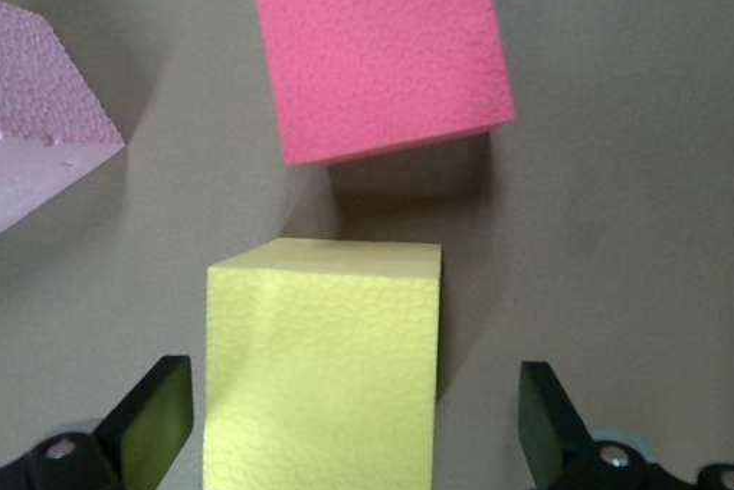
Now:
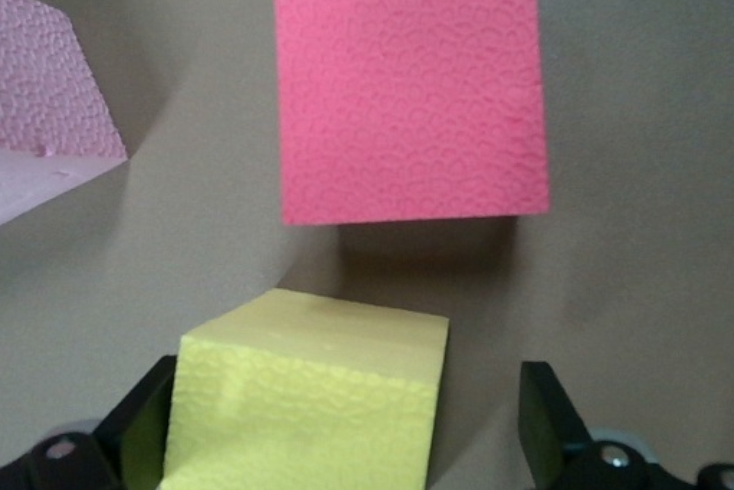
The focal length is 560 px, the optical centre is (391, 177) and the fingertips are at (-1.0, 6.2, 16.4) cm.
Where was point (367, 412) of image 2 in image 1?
[380, 310]
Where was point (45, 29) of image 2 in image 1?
[30, 32]
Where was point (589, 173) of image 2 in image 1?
[549, 96]
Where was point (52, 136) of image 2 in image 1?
[56, 126]
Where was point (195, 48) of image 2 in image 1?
[173, 33]
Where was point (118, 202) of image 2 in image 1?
[122, 187]
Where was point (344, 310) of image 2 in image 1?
[346, 246]
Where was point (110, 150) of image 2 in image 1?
[108, 137]
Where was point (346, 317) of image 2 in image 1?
[349, 249]
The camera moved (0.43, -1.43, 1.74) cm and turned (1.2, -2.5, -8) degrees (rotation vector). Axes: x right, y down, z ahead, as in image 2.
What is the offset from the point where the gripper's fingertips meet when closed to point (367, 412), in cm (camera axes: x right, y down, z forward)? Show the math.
In image 1: (380, 310)
Lens distortion: small
Without the rotation = (380, 310) rotated by (-1.2, 2.5, 8) degrees = (385, 321)
Shift in y = 321 - 412 = -91 px
Pixels from centre = 321 - 177 = 144 px
Depth = (focal length × move down - pixels from centre × move ahead) / shift = (560 × (-1.43) - 144 × 1.74) / (-91) = (-800.8 - 250.56) / (-91) = -1051.36 / (-91) = 11.6 cm
Right of the camera = (x - centre x) × depth / focal length = (367 - 391) × 11.6 / 560 = -0.5 cm
Down from the camera = (y - centre y) × depth / focal length = (412 - 177) × 11.6 / 560 = 4.9 cm
From the fingertips = (right, down, depth) - fingertips = (-0.5, 4.9, 11.6) - (-1.0, 6.2, 16.4) = (0.5, -1.3, -4.8) cm
Between the fingers? maybe
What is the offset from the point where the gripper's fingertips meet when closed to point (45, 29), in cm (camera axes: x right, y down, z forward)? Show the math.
In image 1: (30, 32)
Lens distortion: small
Without the rotation = (30, 32) rotated by (-1.2, 2.5, 8) degrees = (87, 2)
Shift in x = 87 - 45 = 42 px
Pixels from centre = 87 - 391 = -304 px
Depth = (focal length × move right - pixels from centre × move ahead) / shift = (560 × 0.43 - (-304) × 1.74) / 42 = (240.8 - (-528.96)) / 42 = 769.76 / 42 = 18.3 cm
Right of the camera ≈ -11.5 cm
Down from the camera ≈ -4.9 cm
From the fingertips = (right, down, depth) - fingertips = (-11.5, -4.9, 18.3) - (-1.0, 6.2, 16.4) = (-10.5, -11.1, 1.9) cm
Between the fingers? no
